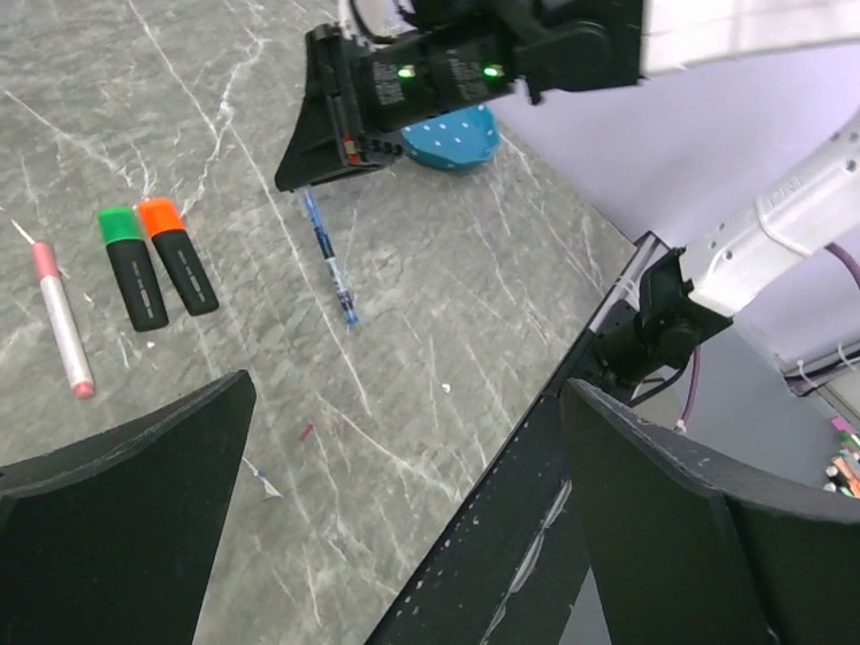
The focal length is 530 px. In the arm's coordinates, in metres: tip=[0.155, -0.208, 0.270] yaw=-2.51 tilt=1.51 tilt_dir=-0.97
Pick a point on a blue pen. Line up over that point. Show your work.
Blue pen: at (344, 296)
Going straight down, the gripper lands at: (247, 561)
Offset right in the image: about 0.038 m
Offset up in the image: about 0.225 m
Image right, in the arm's axes = (cos(yaw), sin(yaw)) = (cos(-2.51), sin(-2.51)) = (-0.807, -0.590)
Image up, in the arm's axes = (-sin(yaw), cos(yaw)) = (0.590, -0.807)
Move = offset right * image right + offset up * image up = 0.038 * (-0.807, -0.590) + 0.225 * (0.590, -0.807) = (0.102, -0.204) m
New position = tip + move = (0.155, -0.208) + (0.102, -0.204) = (0.257, -0.412) m
Distance to move = sqrt(0.102^2 + (-0.204)^2) = 0.228 m
Lined up already (within 0.02 m)? 0.228 >= 0.02, so no
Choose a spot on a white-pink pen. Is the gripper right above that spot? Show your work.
White-pink pen: at (67, 335)
Going straight down, the gripper lands at: (247, 561)
Offset right in the image: about -0.148 m
Offset up in the image: about 0.126 m
Image right, in the arm's axes = (cos(yaw), sin(yaw)) = (cos(-2.51), sin(-2.51)) = (-0.807, -0.590)
Image up, in the arm's axes = (-sin(yaw), cos(yaw)) = (0.590, -0.807)
Move = offset right * image right + offset up * image up = -0.148 * (-0.807, -0.590) + 0.126 * (0.590, -0.807) = (0.194, -0.014) m
New position = tip + move = (0.155, -0.208) + (0.194, -0.014) = (0.349, -0.222) m
Distance to move = sqrt(0.194^2 + (-0.014)^2) = 0.195 m
Lined up (within 0.02 m)? 0.195 >= 0.02, so no
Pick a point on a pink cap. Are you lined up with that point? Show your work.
Pink cap: at (43, 255)
Going straight down, the gripper lands at: (247, 561)
Offset right in the image: about -0.183 m
Offset up in the image: about 0.181 m
Image right, in the arm's axes = (cos(yaw), sin(yaw)) = (cos(-2.51), sin(-2.51)) = (-0.807, -0.590)
Image up, in the arm's axes = (-sin(yaw), cos(yaw)) = (0.590, -0.807)
Move = offset right * image right + offset up * image up = -0.183 * (-0.807, -0.590) + 0.181 * (0.590, -0.807) = (0.254, -0.038) m
New position = tip + move = (0.155, -0.208) + (0.254, -0.038) = (0.409, -0.246) m
Distance to move = sqrt(0.254^2 + (-0.038)^2) = 0.257 m
Lined up (within 0.02 m)? 0.257 >= 0.02, so no
